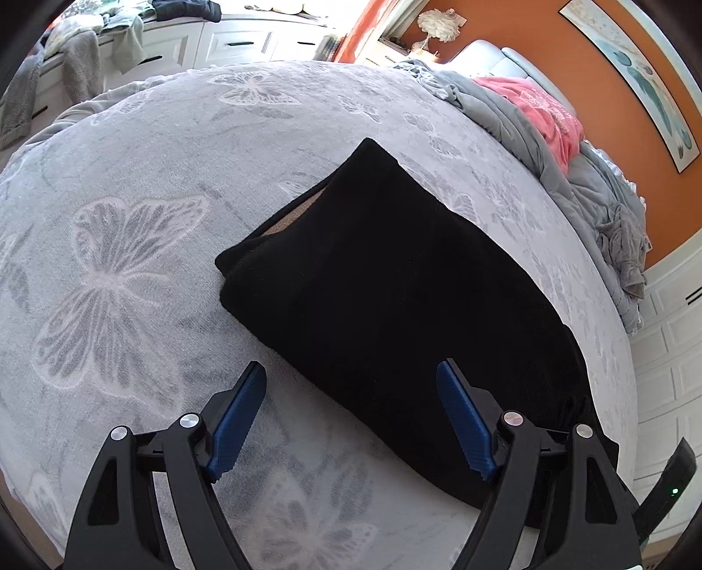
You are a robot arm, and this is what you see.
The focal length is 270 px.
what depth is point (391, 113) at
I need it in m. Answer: 0.339
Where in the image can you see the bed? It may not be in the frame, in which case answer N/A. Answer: (132, 175)
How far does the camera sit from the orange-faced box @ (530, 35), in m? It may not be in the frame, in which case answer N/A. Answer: N/A
